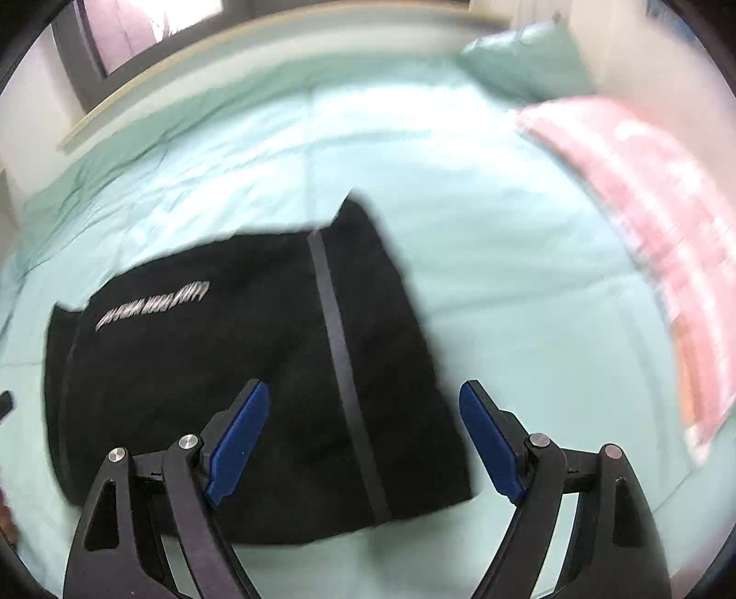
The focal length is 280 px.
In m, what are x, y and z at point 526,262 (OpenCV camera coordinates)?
(0.199, -0.048, 0.314)

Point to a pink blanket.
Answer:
(654, 221)

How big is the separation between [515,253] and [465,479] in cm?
26.7

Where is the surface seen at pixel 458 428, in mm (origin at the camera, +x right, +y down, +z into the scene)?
(80, 113, 223)

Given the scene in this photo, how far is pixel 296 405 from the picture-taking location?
228 mm

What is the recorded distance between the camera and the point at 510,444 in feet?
0.230

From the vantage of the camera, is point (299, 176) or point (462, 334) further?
point (299, 176)

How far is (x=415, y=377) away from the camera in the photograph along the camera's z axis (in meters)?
0.244

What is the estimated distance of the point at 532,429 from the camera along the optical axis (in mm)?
220

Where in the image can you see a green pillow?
(525,55)

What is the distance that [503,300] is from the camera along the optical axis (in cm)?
29.2

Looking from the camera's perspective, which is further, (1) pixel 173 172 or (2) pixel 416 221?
(1) pixel 173 172

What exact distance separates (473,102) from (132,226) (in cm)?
82.2

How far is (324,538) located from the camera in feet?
0.587

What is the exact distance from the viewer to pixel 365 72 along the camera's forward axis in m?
0.585

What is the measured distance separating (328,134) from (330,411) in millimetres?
506

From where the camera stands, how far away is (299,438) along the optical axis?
0.216m

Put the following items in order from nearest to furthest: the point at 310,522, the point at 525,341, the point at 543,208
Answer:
the point at 310,522
the point at 525,341
the point at 543,208

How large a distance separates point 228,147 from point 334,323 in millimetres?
513
